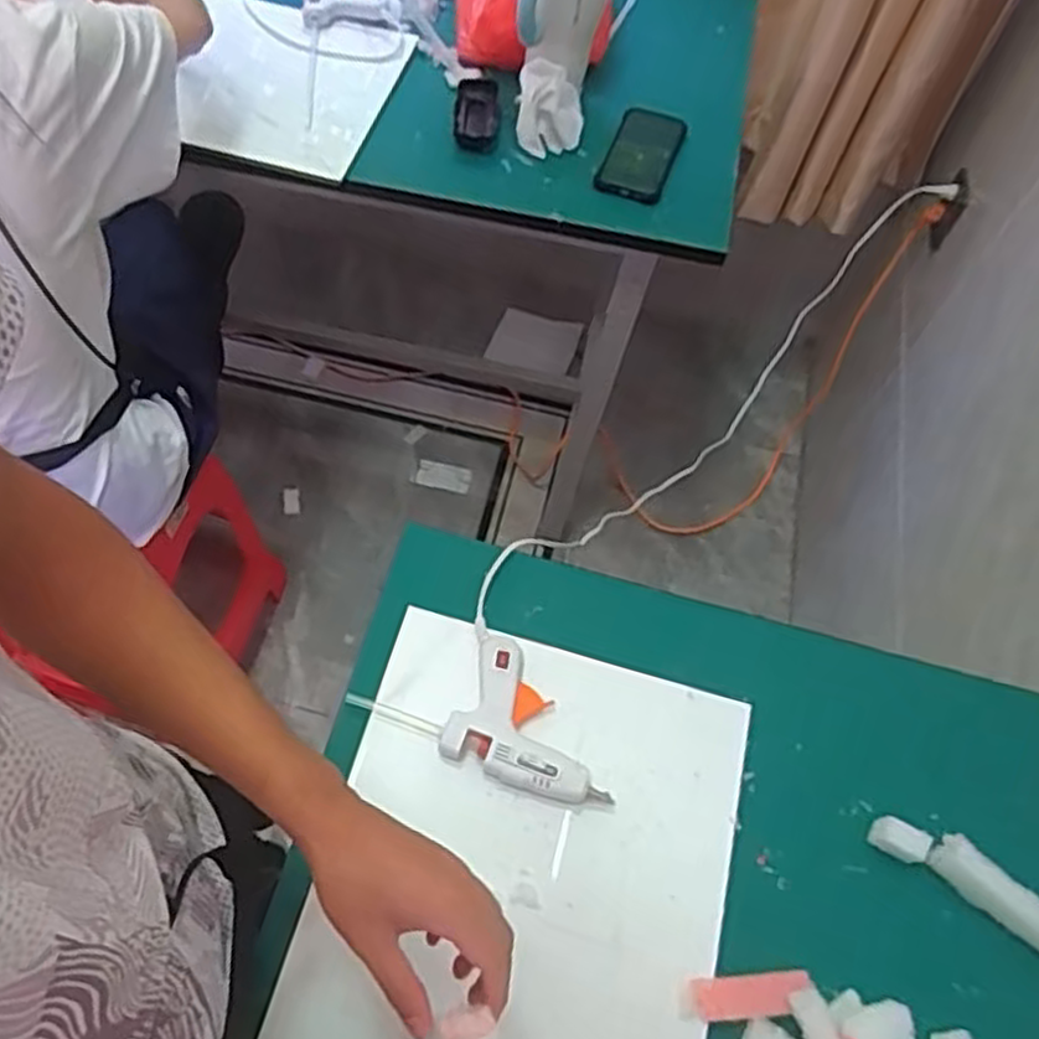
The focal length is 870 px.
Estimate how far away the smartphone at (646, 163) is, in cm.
105.1
